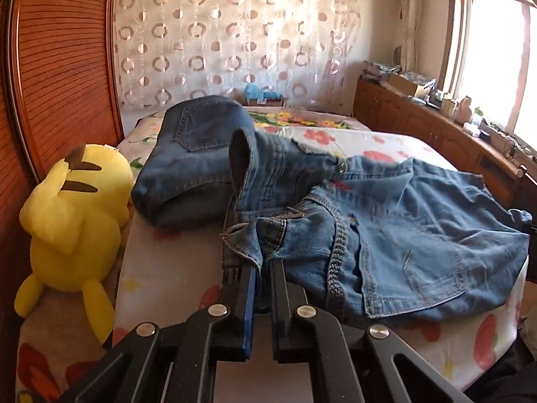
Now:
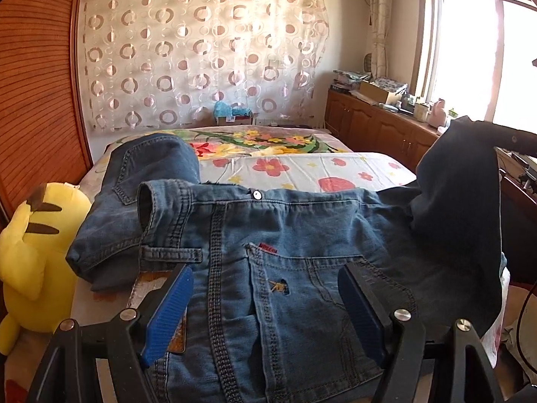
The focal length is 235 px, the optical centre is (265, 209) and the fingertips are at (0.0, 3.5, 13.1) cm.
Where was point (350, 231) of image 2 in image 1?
[402, 193]
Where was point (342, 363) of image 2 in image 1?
[412, 287]
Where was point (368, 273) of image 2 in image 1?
[416, 227]
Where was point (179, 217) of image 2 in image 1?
[273, 159]
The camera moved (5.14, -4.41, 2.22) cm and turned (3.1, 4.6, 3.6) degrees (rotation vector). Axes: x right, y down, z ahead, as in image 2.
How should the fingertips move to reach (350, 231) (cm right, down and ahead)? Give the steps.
Same point in image 1: (402, 193)
Lens distortion: too large to triangulate
Estimated depth ≈ 26.3 cm
Right of the camera ≈ 10.0 cm
Down from the camera ≈ 2.6 cm
From the fingertips = (right, down, depth) - fingertips = (10.0, 2.6, 26.3) - (0.0, 3.5, 13.1) = (10.0, -0.9, 13.2) cm
Would the fingertips close on that exact spot? no
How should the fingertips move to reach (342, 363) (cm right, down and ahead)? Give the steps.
Same point in image 1: (412, 287)
Lens distortion: too large to triangulate
Estimated depth ≈ 14.3 cm
Right of the camera ≈ 5.8 cm
Down from the camera ≈ 11.6 cm
From the fingertips = (right, down, depth) - fingertips = (5.8, 11.6, 14.3) - (0.0, 3.5, 13.1) = (5.8, 8.1, 1.2) cm
Would the fingertips close on that exact spot? no
